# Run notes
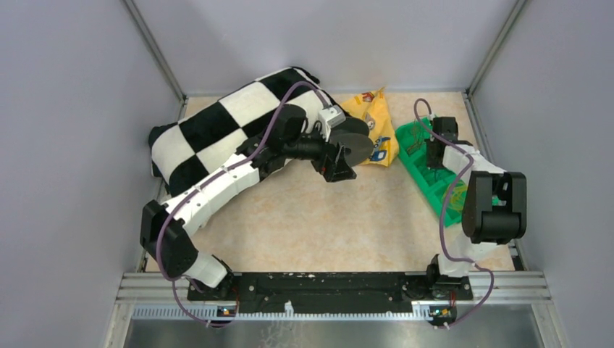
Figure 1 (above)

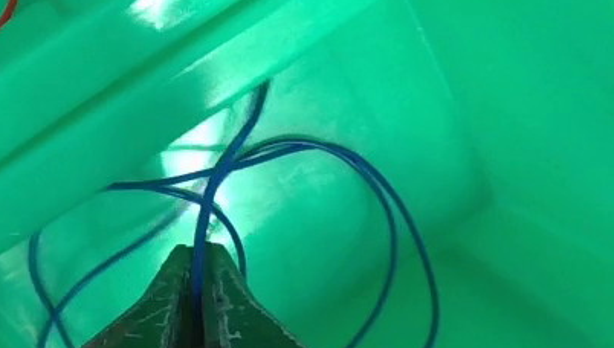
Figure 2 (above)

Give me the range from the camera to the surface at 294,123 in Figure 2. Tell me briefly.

18.4 cm from the camera.

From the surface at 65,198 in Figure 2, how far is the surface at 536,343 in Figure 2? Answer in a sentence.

It comes to 12.2 cm.

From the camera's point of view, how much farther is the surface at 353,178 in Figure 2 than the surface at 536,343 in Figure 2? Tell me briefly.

Looks like 2.9 cm.

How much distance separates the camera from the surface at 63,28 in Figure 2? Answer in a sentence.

Its depth is about 8.6 cm.

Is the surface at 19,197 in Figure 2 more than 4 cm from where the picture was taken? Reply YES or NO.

YES

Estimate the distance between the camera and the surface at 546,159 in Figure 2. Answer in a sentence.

It's roughly 17.0 cm from the lens.

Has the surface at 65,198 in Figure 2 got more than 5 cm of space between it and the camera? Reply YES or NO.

YES

